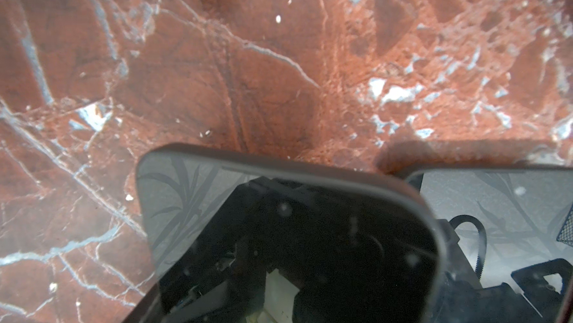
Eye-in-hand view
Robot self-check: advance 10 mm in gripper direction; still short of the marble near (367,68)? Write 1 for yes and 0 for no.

1

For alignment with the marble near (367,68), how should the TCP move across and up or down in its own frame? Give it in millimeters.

right: 40 mm and up: 80 mm

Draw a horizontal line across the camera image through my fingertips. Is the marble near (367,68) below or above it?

above

